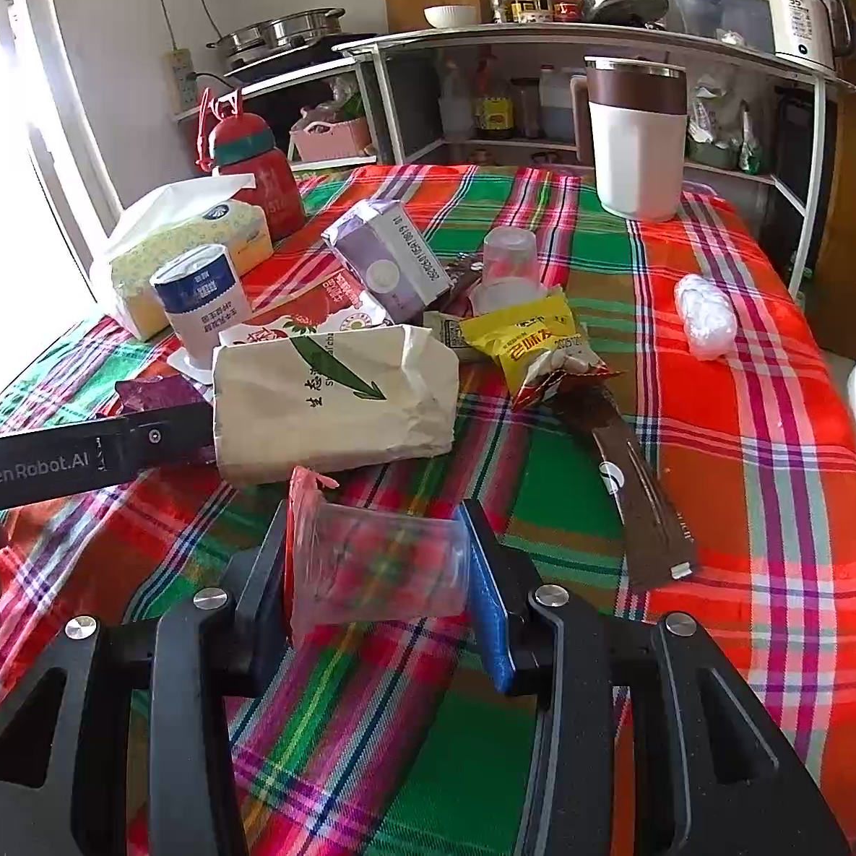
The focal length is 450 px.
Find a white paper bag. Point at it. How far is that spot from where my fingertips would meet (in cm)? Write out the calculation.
Where the fingertips would meet: pixel (378, 525), depth ~ 12.9 cm
White paper bag: pixel (334, 401), depth ~ 15.8 cm
Forward = object depth - fingertip depth = 15.8 - 12.9 = 2.9 cm
Right of the fingertips ~ -1.5 cm
Down from the fingertips ~ -3.7 cm
Distance = sqrt(forward**2 + right**2 + down**2) = sqrt(2.9**2 + (-1.5)**2 + (-3.7)**2) = 4.9 cm
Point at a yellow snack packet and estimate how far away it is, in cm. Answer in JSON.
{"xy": [524, 336], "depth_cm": 17.0}
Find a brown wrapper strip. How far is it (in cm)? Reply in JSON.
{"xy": [638, 487], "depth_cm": 12.8}
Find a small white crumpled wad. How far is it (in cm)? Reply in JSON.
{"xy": [704, 314], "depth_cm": 16.1}
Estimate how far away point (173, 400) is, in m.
0.17
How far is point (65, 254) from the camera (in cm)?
107.5
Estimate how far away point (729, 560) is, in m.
0.11
